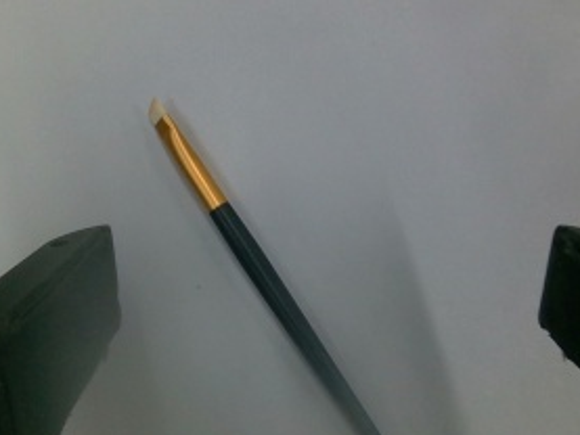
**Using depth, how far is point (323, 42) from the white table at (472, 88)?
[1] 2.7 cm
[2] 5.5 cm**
[2] 5.5 cm

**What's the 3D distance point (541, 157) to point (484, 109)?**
2.6 cm

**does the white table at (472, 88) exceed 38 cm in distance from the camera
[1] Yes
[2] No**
[2] No

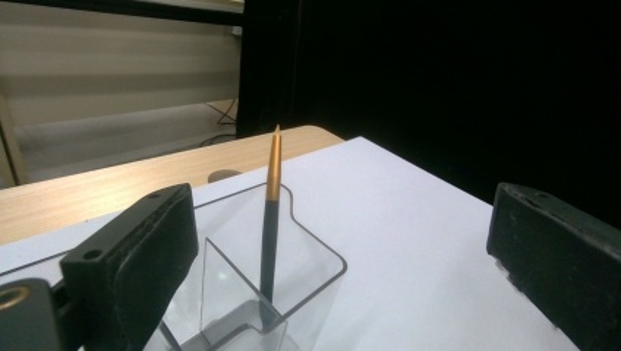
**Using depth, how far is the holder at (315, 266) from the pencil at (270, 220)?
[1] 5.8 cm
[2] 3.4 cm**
[2] 3.4 cm

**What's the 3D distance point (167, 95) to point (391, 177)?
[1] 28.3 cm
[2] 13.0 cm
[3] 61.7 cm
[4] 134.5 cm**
[4] 134.5 cm

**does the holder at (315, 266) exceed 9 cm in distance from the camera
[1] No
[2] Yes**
[2] Yes

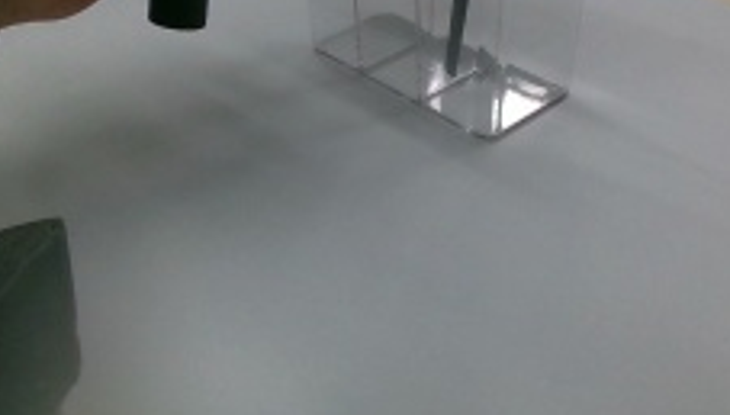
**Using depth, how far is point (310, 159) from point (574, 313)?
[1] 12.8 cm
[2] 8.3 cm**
[1] 12.8 cm

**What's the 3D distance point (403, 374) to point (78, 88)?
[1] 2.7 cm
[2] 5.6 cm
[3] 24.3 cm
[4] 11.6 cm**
[3] 24.3 cm

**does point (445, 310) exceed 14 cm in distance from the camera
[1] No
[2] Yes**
[2] Yes

